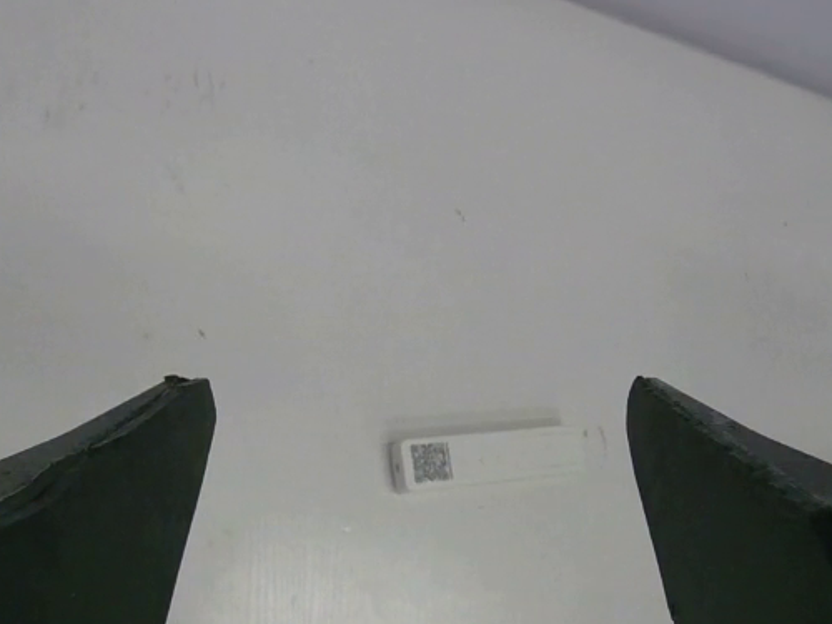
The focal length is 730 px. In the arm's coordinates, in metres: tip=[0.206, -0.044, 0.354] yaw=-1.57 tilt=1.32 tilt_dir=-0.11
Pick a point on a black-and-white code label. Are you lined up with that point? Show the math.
Black-and-white code label: at (426, 453)
Where the gripper would land, going straight down: (203, 547)
Error right in the picture ≈ 0.144 m
Error up in the picture ≈ 0.069 m
Picture right, in the arm's axes = (cos(yaw), sin(yaw)) = (cos(-1.57), sin(-1.57)) = (0.001, -1.000)
Picture up, in the arm's axes = (-sin(yaw), cos(yaw)) = (1.000, 0.001)
Move = error right × picture right + error up × picture up = 0.144 × (0.001, -1.000) + 0.069 × (1.000, 0.001) = (0.069, -0.144) m
New position = tip + move = (0.206, -0.044) + (0.069, -0.144) = (0.275, -0.188) m
Length of the move = √(0.069² + (-0.144)²) = 0.160 m
Lined up (within 0.02 m)? 0.160 ≥ 0.02, so no
